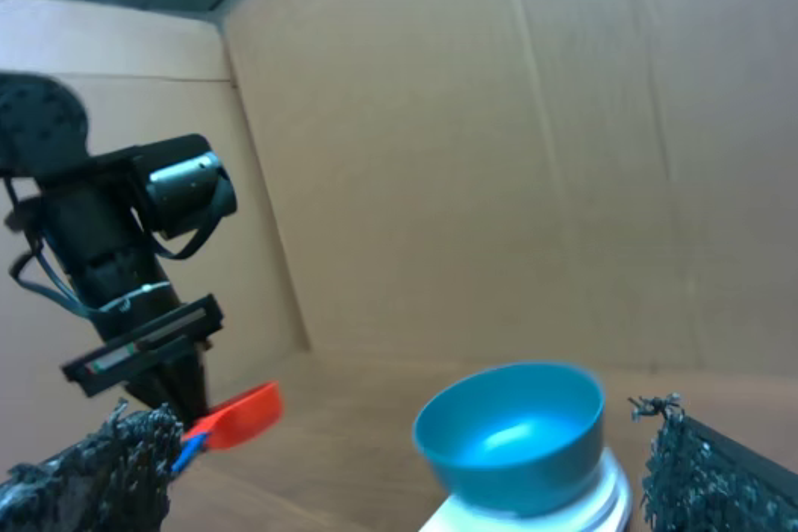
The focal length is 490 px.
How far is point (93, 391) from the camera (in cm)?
30.8
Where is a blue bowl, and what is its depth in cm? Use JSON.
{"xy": [509, 426], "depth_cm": 49.8}
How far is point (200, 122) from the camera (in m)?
0.990
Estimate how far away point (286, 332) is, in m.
1.095
